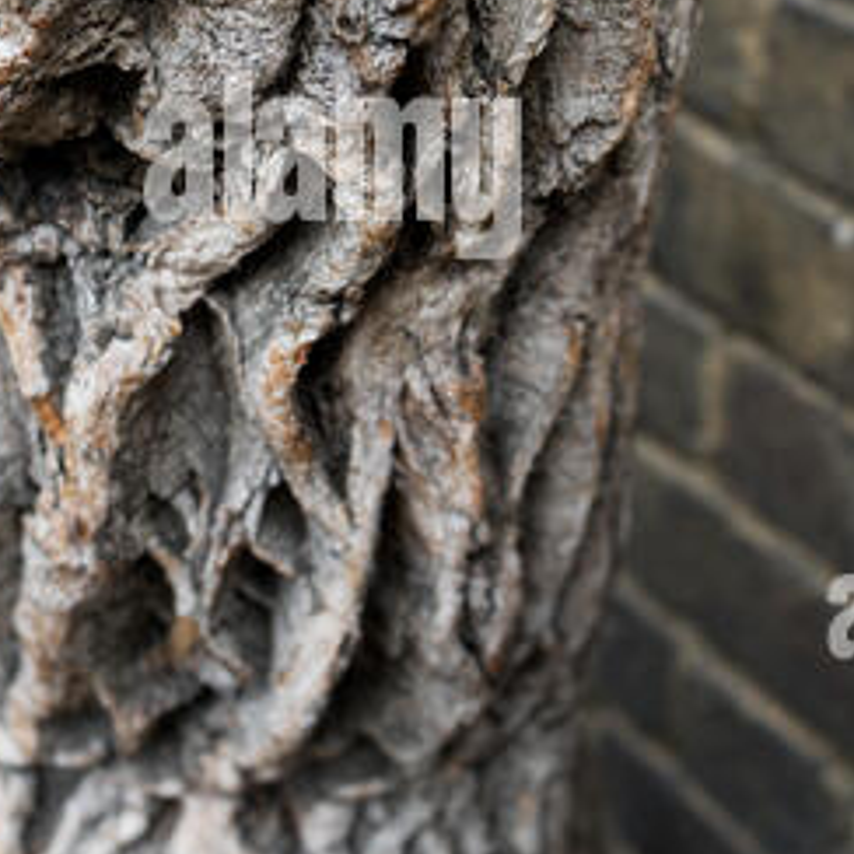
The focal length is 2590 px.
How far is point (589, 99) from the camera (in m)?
0.73
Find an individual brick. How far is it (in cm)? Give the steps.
Pixel: (677, 372)
Opposite edges: (666, 288), (684, 449)
Size in pixels = √((684 - 666)² + (449 - 288)²) = 162 px
Real size ≈ 6.8 cm
Distance = focal length · real size / size in pixels = 2590 · 6.8 / 162 = 108.7 cm
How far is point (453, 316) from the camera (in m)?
0.75
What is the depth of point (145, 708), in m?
0.81
